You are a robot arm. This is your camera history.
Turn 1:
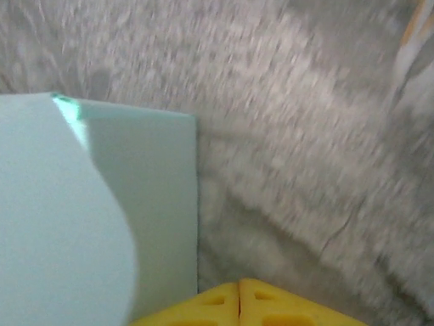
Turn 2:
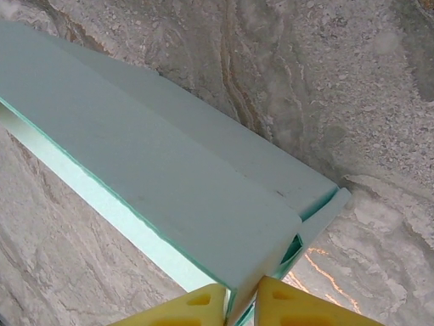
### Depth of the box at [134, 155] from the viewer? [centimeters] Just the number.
11.5

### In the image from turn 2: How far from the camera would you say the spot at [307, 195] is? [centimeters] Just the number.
14.1

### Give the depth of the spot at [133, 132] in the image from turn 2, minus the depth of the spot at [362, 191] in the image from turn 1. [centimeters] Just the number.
5.2

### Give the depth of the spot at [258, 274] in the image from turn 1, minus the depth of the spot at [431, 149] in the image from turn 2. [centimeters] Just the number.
-7.2

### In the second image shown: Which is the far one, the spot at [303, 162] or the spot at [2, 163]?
spot at [2, 163]

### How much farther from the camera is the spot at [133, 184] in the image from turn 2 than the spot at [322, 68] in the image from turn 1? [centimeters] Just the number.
2.7

